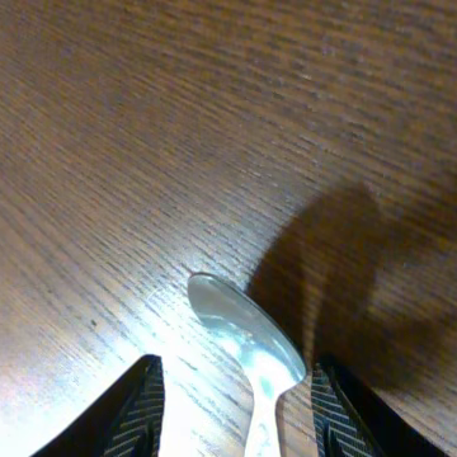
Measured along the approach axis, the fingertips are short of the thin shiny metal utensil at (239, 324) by 1.2 centimetres.
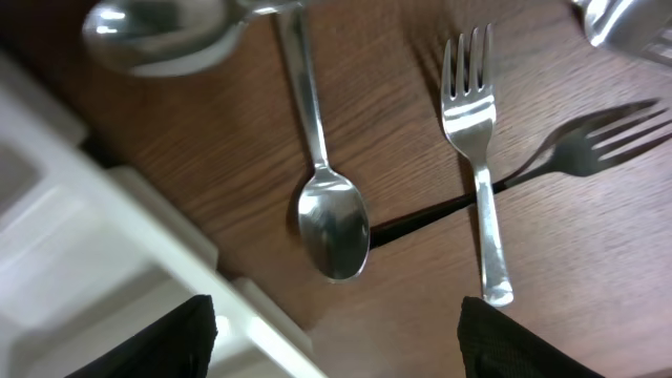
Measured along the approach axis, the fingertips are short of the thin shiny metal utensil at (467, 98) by 10.4 centimetres.
